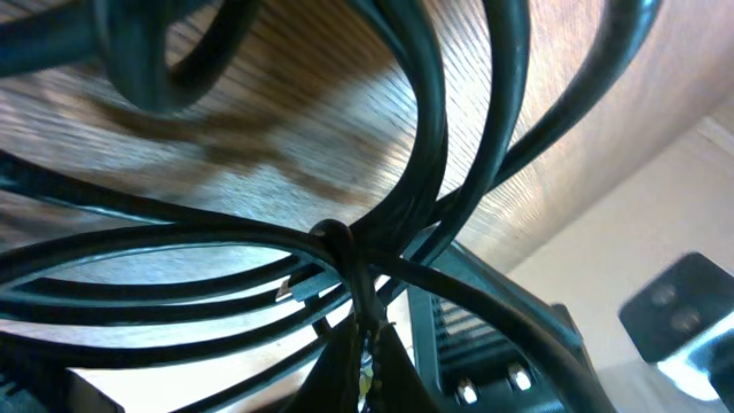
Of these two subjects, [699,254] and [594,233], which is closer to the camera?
[699,254]

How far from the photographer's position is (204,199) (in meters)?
0.114

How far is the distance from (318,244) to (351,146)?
44 mm

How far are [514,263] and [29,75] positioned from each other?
80.8 cm

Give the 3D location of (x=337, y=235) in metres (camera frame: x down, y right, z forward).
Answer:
(0.008, -0.009, 0.109)

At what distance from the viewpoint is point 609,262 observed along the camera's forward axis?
0.796 metres

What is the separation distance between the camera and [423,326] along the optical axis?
0.475ft

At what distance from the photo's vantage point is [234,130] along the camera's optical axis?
0.101 metres

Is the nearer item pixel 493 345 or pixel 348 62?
pixel 348 62

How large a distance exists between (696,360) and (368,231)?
11.8 cm

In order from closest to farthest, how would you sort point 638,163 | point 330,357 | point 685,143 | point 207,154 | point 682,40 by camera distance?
point 330,357 → point 207,154 → point 682,40 → point 638,163 → point 685,143

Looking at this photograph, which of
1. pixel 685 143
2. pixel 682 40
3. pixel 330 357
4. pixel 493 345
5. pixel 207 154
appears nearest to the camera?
pixel 330 357

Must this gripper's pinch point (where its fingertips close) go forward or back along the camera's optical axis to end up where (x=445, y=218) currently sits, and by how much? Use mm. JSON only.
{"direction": "forward", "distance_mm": 20}

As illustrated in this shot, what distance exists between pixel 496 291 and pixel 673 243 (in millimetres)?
834

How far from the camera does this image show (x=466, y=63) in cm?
13.7

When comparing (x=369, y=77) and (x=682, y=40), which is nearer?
(x=369, y=77)

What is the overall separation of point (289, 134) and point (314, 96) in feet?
0.047

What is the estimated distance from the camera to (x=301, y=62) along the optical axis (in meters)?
0.096

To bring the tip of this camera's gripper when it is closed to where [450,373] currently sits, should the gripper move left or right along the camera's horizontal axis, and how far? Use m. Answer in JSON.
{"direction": "right", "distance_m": 0.032}

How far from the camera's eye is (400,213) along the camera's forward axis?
4.26 inches

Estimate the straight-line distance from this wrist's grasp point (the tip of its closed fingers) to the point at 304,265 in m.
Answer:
0.035

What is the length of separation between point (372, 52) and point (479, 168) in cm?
4.5

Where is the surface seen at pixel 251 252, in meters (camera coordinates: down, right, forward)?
(0.018, -0.045, 0.144)

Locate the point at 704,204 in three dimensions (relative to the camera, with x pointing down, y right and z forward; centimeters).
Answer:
(-0.6, 67.0, 73.3)

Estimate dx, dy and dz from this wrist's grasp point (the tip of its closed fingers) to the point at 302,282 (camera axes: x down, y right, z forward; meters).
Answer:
(-0.010, -0.020, 0.023)

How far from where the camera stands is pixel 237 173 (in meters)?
0.114

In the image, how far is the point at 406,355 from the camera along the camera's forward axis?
74mm
